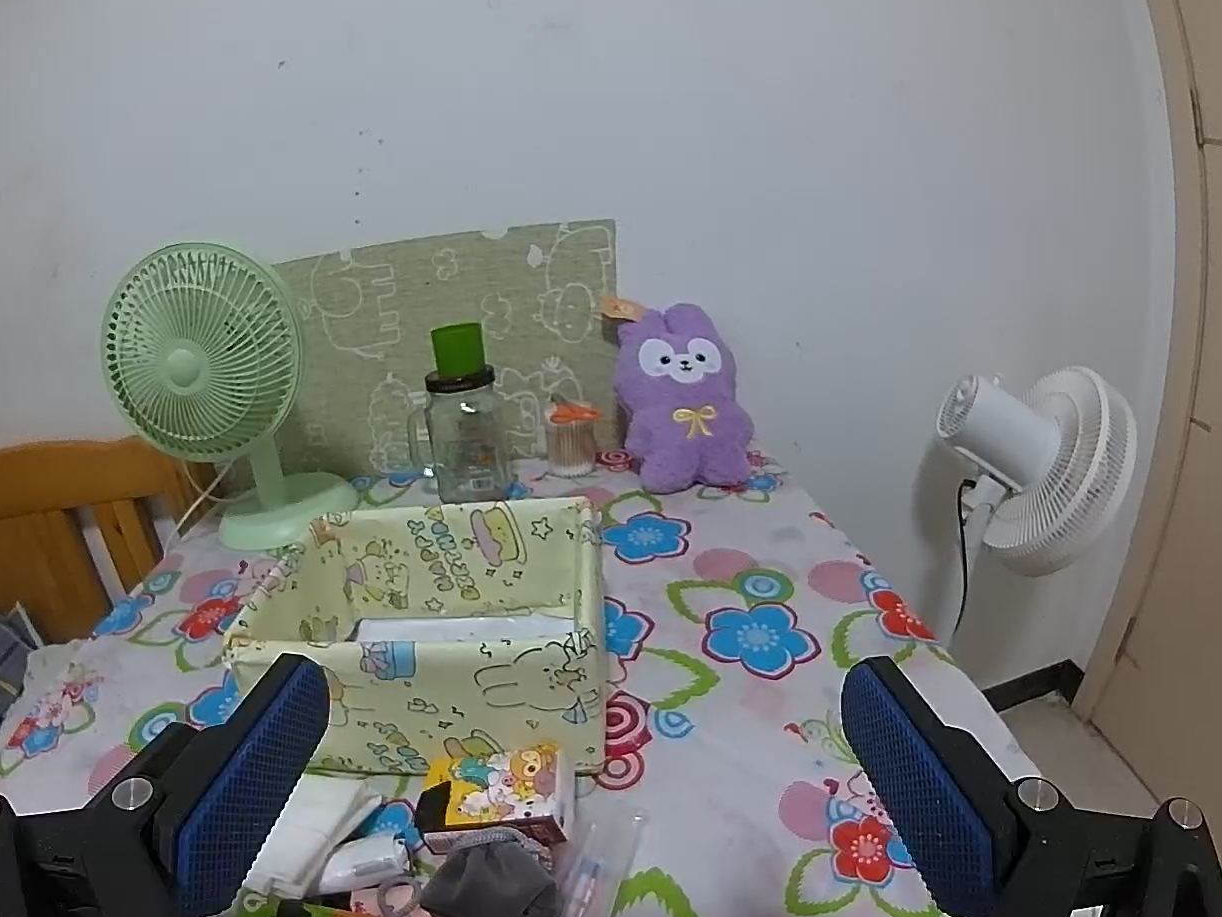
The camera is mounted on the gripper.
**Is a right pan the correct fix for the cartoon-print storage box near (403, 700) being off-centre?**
No.

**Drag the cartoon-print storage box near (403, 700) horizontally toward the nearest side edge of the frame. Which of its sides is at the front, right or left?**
Left.

